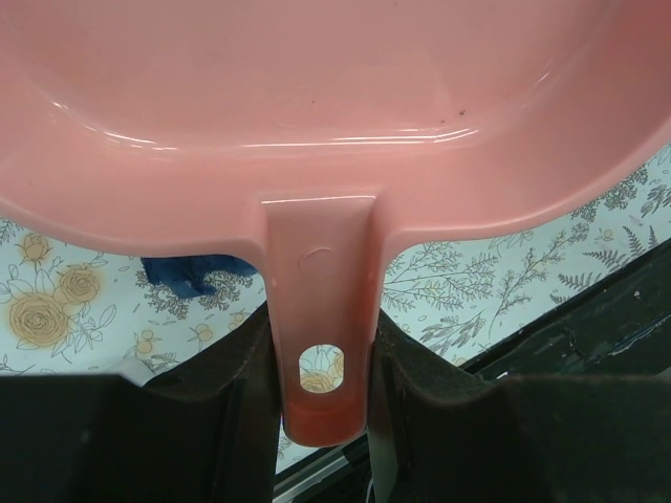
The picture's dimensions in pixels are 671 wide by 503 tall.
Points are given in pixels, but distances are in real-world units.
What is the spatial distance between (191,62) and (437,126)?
6.0 cm

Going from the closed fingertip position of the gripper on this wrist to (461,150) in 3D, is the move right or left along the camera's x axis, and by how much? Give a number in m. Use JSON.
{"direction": "right", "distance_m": 0.034}

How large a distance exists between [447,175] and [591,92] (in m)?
0.033

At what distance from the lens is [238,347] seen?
0.094 metres

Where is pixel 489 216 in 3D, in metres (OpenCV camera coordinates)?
(0.033, -0.008, 0.084)

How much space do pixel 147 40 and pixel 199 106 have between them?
1.7cm

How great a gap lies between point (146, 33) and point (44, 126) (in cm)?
3.0

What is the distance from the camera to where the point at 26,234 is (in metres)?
0.290

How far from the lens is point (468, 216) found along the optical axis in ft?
0.278

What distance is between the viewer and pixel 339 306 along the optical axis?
4.09 inches

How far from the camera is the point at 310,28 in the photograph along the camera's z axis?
0.089 meters

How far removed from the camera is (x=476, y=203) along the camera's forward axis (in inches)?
3.43

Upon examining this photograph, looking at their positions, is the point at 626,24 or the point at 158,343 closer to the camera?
the point at 626,24

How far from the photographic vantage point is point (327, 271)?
9.7 centimetres

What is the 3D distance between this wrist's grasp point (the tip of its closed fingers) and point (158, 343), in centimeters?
22.4

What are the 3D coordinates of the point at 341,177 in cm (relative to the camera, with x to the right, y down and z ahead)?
(0.3, -1.8, 9.5)

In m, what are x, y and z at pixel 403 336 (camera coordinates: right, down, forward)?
(0.019, 0.020, 0.103)

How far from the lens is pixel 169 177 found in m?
0.093

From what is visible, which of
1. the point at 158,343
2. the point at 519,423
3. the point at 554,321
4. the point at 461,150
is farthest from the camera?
the point at 554,321

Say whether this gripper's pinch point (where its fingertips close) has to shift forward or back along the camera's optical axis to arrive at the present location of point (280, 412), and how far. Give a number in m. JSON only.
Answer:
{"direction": "back", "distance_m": 0.028}

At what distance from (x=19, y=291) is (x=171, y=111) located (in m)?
0.282

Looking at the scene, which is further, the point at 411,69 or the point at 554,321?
the point at 554,321

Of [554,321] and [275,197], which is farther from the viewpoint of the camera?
[554,321]

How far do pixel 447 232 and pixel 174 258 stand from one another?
10.04 inches

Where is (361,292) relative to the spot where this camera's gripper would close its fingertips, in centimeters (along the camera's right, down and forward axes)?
(1.0, -0.9, -4.8)

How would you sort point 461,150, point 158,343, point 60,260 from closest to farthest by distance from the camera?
point 461,150 → point 60,260 → point 158,343

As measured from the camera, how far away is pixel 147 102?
0.096 m
